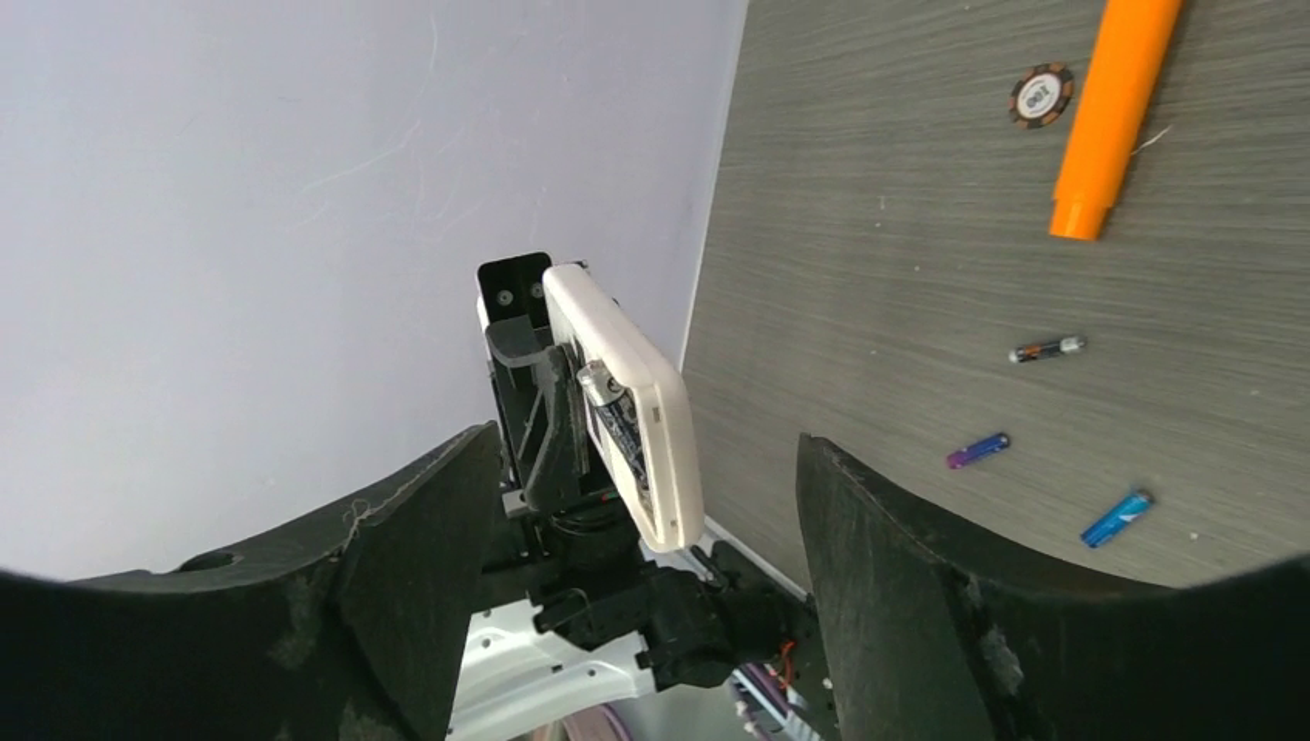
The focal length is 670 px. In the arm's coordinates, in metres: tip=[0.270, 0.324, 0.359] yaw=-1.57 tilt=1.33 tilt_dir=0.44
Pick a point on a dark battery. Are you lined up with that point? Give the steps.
Dark battery: pixel (609, 408)
Where the gripper would land, going straight down: (1270, 478)
Gap right in the image ≈ -0.027 m
Gap up in the image ≈ 0.012 m
Image right, in the arm's axes = (cos(yaw), sin(yaw)) = (cos(-1.57), sin(-1.57)) = (0.001, -1.000)
Image up, in the arm's axes = (-sin(yaw), cos(yaw)) = (1.000, 0.001)
Move = gap right * image right + gap up * image up = -0.027 * (0.001, -1.000) + 0.012 * (1.000, 0.001) = (0.012, 0.027) m
Target = tip + move = (0.270, 0.324) + (0.012, 0.027) = (0.282, 0.351) m
Length of the move = sqrt(0.012^2 + 0.027^2) = 0.030 m
Lined up (within 0.02 m)? 0.030 >= 0.02, so no
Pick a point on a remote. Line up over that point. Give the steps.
Remote: pixel (641, 385)
Where the gripper would land, going straight down: (1270, 478)
Gap right in the image ≈ -0.006 m
Gap up in the image ≈ 0.015 m
Image right, in the arm's axes = (cos(yaw), sin(yaw)) = (cos(-1.57), sin(-1.57)) = (0.001, -1.000)
Image up, in the arm's axes = (-sin(yaw), cos(yaw)) = (1.000, 0.001)
Move = gap right * image right + gap up * image up = -0.006 * (0.001, -1.000) + 0.015 * (1.000, 0.001) = (0.015, 0.006) m
Target = tip + move = (0.270, 0.324) + (0.015, 0.006) = (0.285, 0.330) m
Length of the move = sqrt(0.015^2 + 0.006^2) = 0.016 m
Lined up already (within 0.02 m)? 0.016 < 0.02, so yes
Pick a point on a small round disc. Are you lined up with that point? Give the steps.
Small round disc: pixel (1041, 94)
Where the gripper would land, going straight down: (1270, 478)
Gap right in the image ≈ -0.076 m
Gap up in the image ≈ 0.243 m
Image right, in the arm's axes = (cos(yaw), sin(yaw)) = (cos(-1.57), sin(-1.57)) = (0.001, -1.000)
Image up, in the arm's axes = (-sin(yaw), cos(yaw)) = (1.000, 0.001)
Move = gap right * image right + gap up * image up = -0.076 * (0.001, -1.000) + 0.243 * (1.000, 0.001) = (0.243, 0.076) m
Target = tip + move = (0.270, 0.324) + (0.243, 0.076) = (0.513, 0.400) m
Length of the move = sqrt(0.243^2 + 0.076^2) = 0.255 m
Lined up (within 0.02 m)? 0.255 >= 0.02, so no
